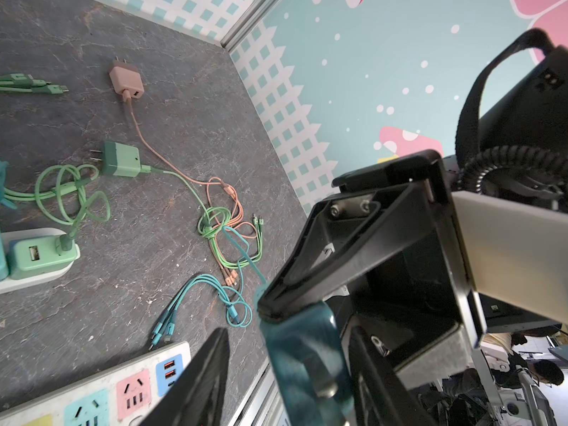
The Euclidean distance from the spot at pixel (464, 286) to the teal plug located at (306, 354) measures 3 inches.
The Euclidean distance from the spot at pixel (22, 50) to the spot at pixel (294, 379) measures 20 inches.
The Euclidean distance from the spot at pixel (179, 218) to the spot at pixel (405, 349) measures 16 inches.
The Euclidean distance from the spot at pixel (112, 16) to the spot at pixel (444, 245) measures 25 inches.
The distance between the lens and the teal plug located at (306, 354) is 3 inches.
